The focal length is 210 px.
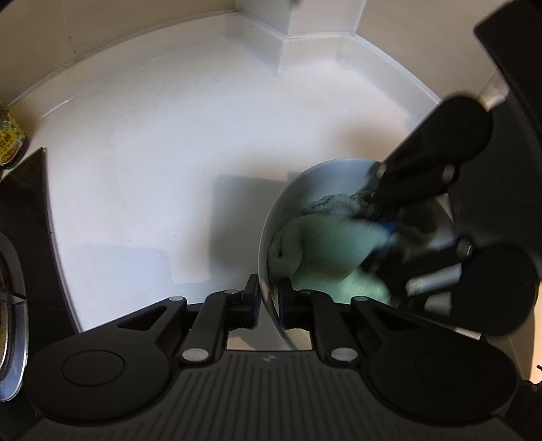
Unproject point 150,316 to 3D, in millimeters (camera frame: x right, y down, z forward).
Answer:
(-53, 41, 76)

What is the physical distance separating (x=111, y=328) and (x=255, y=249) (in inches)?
5.72

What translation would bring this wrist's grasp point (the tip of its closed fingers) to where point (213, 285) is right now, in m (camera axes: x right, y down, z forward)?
(-0.049, 0.020, 0.044)

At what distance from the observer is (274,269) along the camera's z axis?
128 millimetres

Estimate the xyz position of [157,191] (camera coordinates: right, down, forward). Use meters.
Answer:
(-0.117, -0.033, 0.194)

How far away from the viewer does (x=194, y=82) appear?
252 mm

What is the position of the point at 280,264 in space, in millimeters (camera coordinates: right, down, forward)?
(7, 25, 128)

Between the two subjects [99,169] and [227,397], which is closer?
[227,397]

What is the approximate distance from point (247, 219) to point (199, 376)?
16.3 cm

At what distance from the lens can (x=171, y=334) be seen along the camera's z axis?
0.227 ft

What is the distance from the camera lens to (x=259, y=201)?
210 mm

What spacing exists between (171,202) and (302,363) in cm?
18.8

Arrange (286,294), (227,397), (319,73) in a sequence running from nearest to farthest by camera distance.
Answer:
(227,397)
(286,294)
(319,73)

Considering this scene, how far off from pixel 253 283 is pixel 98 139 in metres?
0.28

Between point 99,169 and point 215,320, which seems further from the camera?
point 99,169

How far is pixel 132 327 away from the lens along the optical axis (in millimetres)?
67

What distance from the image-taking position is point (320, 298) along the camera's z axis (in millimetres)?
92

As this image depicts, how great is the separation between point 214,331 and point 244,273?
0.12 metres

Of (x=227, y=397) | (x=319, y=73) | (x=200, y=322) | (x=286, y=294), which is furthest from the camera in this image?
(x=319, y=73)

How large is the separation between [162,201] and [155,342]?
0.16 meters

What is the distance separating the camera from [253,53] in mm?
292

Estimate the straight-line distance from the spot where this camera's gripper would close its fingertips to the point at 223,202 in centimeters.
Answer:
10.2

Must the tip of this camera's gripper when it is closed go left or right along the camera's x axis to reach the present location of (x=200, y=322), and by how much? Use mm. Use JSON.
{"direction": "left", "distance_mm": 27}

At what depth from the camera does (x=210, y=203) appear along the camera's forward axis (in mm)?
201

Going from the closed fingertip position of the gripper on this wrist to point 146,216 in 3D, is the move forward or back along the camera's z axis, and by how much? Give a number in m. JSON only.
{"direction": "forward", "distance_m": 0.053}

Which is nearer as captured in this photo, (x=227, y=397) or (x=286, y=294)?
(x=227, y=397)

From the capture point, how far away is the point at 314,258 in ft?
0.45
